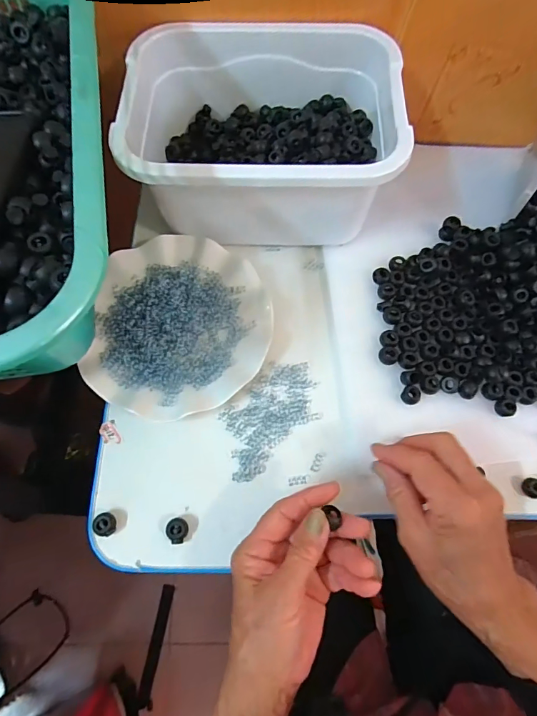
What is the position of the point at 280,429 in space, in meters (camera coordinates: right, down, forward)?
(0.011, 0.066, 0.376)

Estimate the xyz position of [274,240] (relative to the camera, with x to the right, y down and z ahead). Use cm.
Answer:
(0.7, -12.6, 44.1)

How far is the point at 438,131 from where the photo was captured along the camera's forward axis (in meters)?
0.519

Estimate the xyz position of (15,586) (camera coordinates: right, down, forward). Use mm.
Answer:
(-601, 541, 974)

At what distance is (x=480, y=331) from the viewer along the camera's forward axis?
1.329 feet

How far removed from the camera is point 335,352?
0.405m

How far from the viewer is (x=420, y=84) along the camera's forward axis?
0.457 meters

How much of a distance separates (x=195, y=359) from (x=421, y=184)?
0.342m

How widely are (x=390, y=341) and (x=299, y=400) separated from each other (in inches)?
4.15

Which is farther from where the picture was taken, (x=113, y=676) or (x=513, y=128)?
(x=113, y=676)

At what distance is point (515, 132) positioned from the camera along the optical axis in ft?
1.670

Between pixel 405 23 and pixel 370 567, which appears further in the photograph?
pixel 405 23

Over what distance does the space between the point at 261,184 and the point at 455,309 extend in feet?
0.743

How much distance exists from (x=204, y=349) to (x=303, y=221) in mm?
162

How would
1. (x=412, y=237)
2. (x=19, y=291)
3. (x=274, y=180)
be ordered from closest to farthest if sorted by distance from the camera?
(x=19, y=291), (x=274, y=180), (x=412, y=237)

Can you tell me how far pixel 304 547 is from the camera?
0.284 metres

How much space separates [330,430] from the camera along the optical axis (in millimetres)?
379

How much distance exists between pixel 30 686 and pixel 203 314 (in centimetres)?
94.2

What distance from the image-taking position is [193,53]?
406 millimetres

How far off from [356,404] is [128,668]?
0.846 meters

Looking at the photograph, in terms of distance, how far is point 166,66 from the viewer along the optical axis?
0.401 metres

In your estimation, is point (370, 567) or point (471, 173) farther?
point (471, 173)

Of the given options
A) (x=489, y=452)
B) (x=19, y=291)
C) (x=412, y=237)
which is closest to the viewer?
(x=19, y=291)
